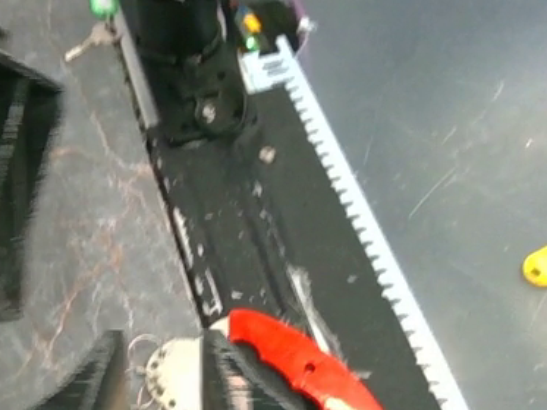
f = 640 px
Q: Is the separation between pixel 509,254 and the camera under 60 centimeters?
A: Yes.
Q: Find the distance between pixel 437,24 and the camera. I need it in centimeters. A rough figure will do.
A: Depth: 55 centimeters.
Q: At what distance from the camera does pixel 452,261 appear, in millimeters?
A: 426 millimeters or so.
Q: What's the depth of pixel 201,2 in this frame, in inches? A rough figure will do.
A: I'd estimate 18 inches.
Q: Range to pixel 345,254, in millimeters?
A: It's roughly 423 millimeters from the lens.
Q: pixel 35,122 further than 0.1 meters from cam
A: Yes.
